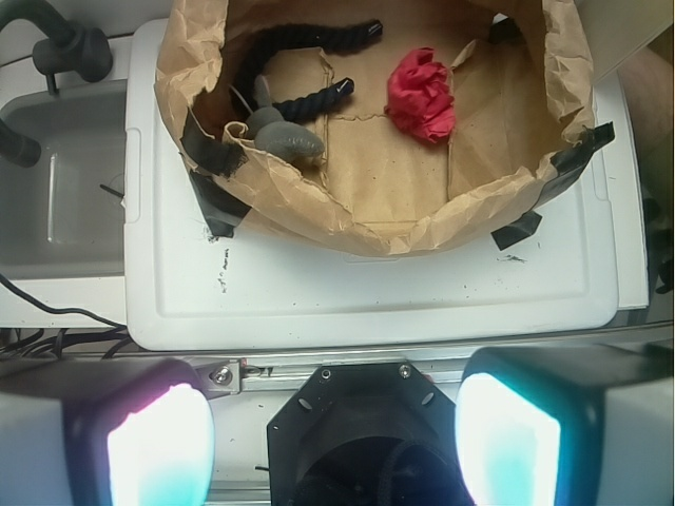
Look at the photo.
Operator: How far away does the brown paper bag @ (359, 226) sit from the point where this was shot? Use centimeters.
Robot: 15.7cm
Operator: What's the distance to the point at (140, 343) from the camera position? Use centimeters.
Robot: 29.1cm
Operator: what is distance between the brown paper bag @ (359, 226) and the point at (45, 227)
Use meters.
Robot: 0.343m
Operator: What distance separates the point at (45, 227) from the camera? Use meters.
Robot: 0.332m
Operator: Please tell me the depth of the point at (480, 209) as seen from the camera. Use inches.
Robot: 6.4in
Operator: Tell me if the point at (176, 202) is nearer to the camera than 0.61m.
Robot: Yep
